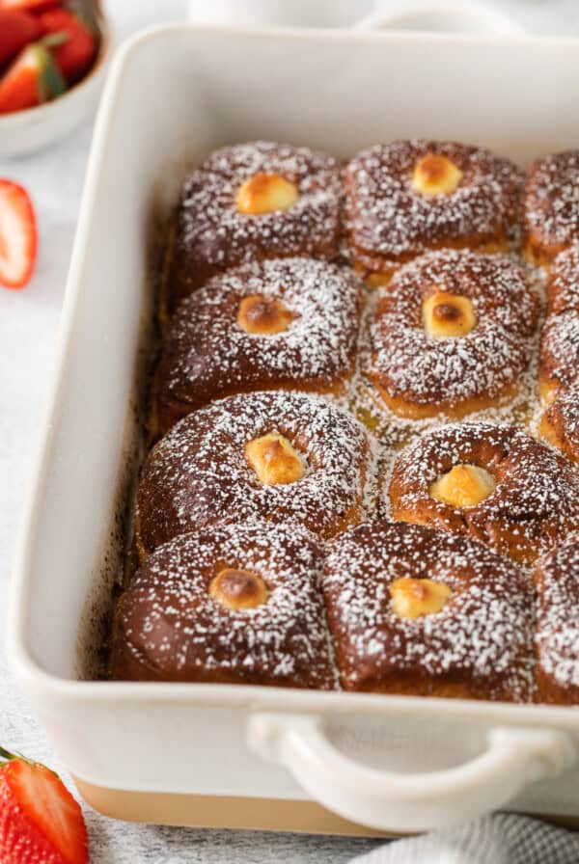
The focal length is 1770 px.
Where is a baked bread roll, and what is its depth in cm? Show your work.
Pixel: (256, 468)
Opposite edges: (138, 491), (370, 446)
Span in the image = √((370 - 138)² + (491 - 446)²) = 236 px
Real span ≈ 7.0 cm
Depth = focal length × real span / span in the image = 1770 × 7.0 / 236 = 52.5 cm
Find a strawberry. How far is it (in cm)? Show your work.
Pixel: (74, 42)
Opposite edges: (56, 9), (83, 74)
Span in the image = √((83 - 56)² + (74 - 9)²) = 70 px
Real span ≈ 2.9 cm
Depth = focal length × real span / span in the image = 1770 × 2.9 / 70 = 73.3 cm
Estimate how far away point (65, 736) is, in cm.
46.1
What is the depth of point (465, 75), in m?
0.628
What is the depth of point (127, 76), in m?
0.611
